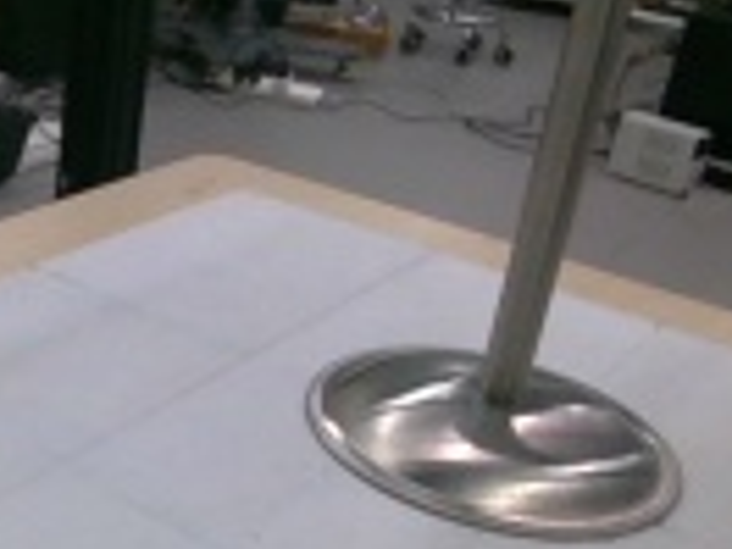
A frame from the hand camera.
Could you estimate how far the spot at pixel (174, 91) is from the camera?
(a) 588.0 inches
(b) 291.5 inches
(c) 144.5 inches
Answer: (c)
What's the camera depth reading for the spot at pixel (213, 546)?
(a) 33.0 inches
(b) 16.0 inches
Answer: (b)
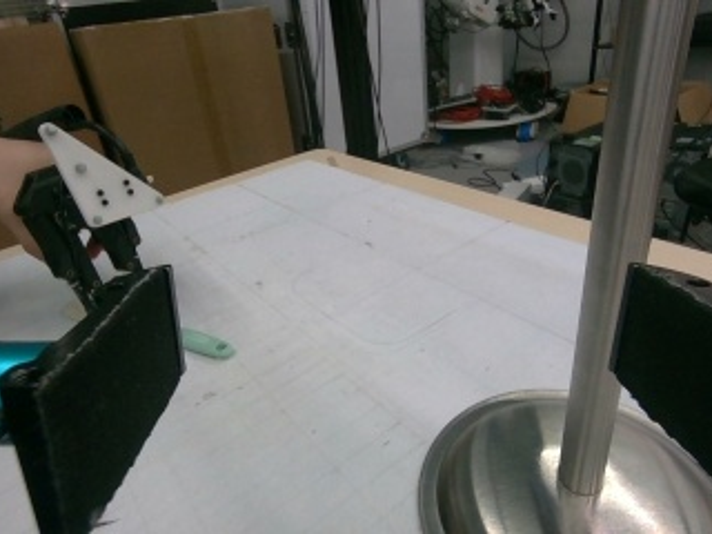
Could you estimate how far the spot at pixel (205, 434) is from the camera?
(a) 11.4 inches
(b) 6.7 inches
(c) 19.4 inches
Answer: (a)
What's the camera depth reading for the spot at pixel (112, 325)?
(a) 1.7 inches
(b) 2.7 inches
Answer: (b)
